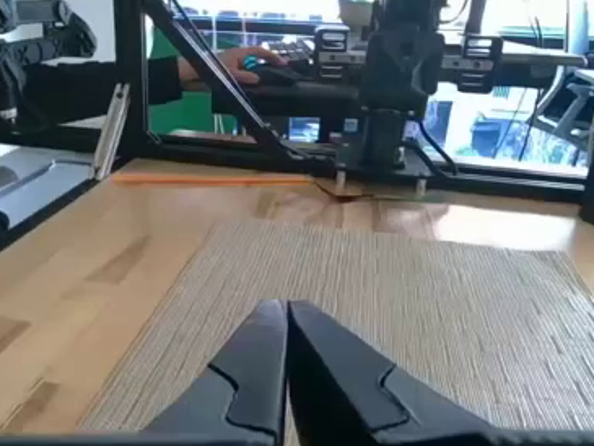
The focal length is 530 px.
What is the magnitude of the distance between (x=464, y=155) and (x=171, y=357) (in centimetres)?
63.7

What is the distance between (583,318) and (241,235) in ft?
1.032

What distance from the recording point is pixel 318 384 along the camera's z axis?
79 mm

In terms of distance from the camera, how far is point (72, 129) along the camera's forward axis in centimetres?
79.3

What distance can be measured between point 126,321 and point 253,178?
368 millimetres

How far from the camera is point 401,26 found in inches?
21.42

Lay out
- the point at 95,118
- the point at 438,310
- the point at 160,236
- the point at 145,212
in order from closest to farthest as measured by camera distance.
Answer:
1. the point at 438,310
2. the point at 160,236
3. the point at 145,212
4. the point at 95,118

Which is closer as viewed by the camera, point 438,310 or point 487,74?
point 438,310

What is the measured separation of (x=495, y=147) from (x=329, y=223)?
321.9 centimetres

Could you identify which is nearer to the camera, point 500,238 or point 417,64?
point 417,64

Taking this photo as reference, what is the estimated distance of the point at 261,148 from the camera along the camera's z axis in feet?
2.558

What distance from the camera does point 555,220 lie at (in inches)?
26.26

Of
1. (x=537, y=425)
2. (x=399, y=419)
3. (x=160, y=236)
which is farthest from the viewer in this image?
(x=160, y=236)

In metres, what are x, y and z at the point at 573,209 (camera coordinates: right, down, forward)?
(0.347, -0.017, 0.709)

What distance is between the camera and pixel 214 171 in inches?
29.31

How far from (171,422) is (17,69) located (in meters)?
0.816

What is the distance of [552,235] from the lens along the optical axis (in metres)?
0.622

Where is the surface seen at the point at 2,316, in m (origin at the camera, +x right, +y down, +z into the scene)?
(-0.225, 0.072, 0.381)

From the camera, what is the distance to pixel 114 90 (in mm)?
726

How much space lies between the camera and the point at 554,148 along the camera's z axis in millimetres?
3248

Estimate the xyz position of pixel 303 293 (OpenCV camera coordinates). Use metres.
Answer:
(0.004, 0.060, 0.454)

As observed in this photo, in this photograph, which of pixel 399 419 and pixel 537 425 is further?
pixel 537 425
